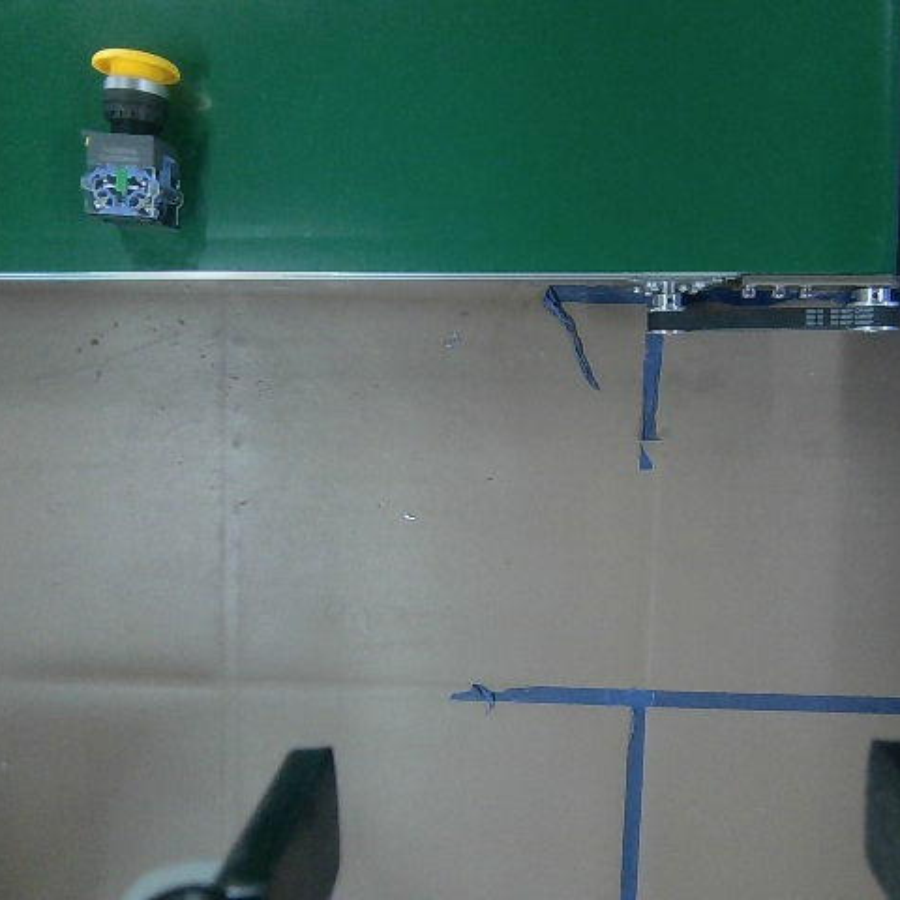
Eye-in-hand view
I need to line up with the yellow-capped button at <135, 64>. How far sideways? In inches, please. 8.1 left
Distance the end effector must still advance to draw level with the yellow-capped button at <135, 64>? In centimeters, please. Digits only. 28.1
